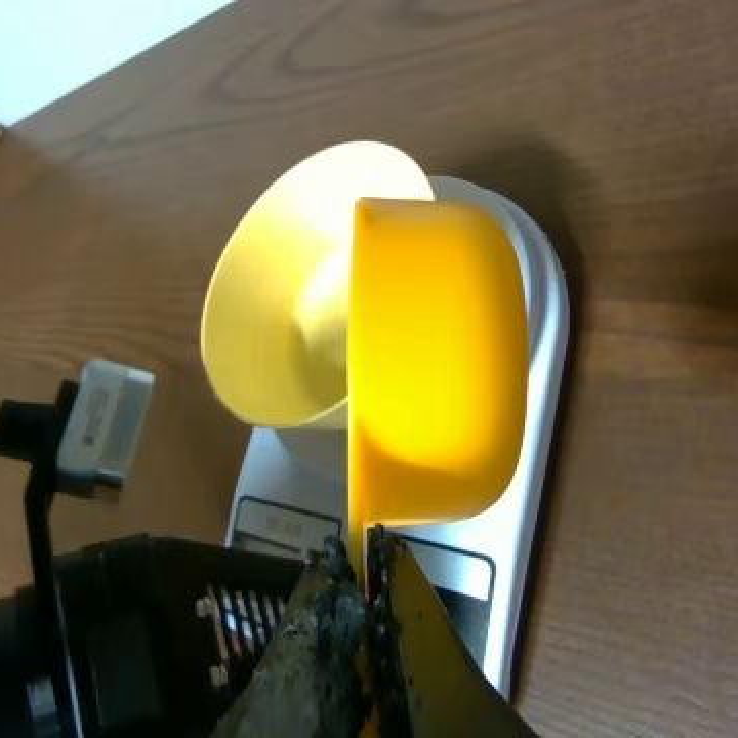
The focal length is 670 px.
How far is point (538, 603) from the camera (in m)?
0.242
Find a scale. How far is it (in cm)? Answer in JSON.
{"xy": [292, 499], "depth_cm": 30.5}
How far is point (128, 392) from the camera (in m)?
0.220
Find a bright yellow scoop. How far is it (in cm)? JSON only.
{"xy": [437, 304], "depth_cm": 10.3}
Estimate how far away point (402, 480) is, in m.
0.100
